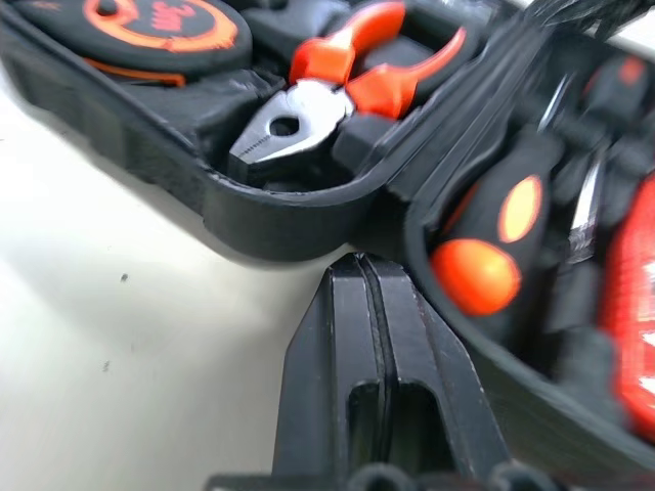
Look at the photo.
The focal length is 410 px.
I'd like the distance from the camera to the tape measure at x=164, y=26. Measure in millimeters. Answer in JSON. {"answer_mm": 117}
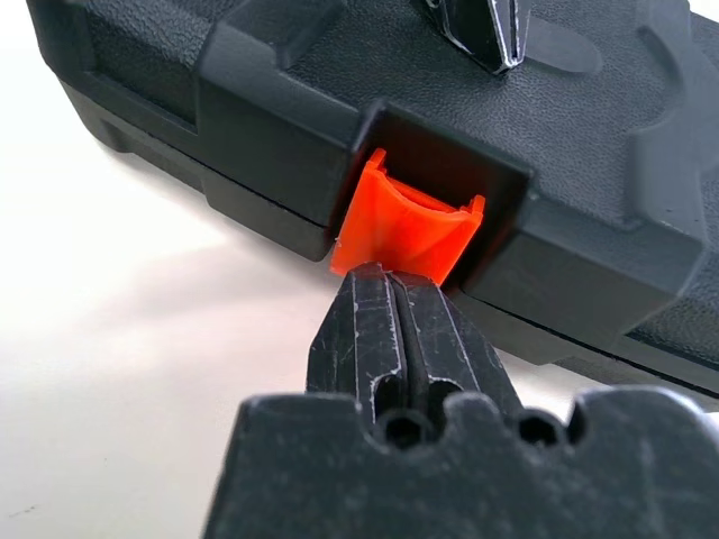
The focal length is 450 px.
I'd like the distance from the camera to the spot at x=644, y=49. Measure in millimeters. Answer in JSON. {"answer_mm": 131}
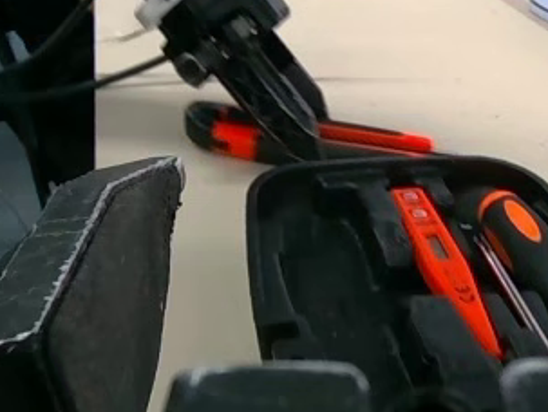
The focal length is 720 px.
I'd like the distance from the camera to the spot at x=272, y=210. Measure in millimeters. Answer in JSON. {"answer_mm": 306}
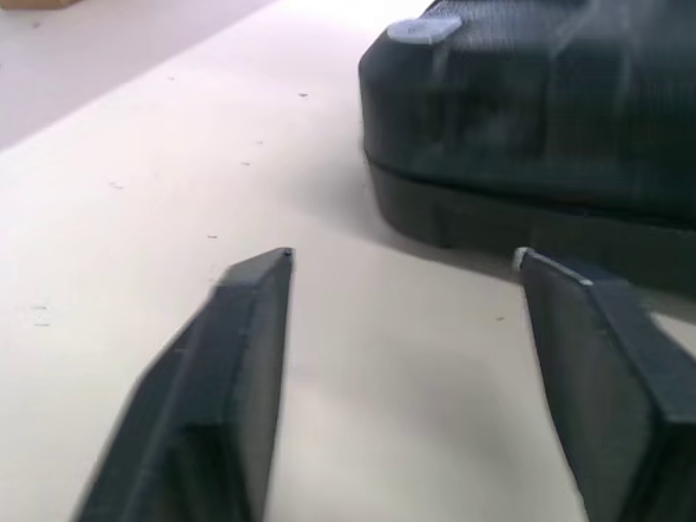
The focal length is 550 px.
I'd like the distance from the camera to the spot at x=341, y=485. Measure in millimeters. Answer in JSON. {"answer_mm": 109}
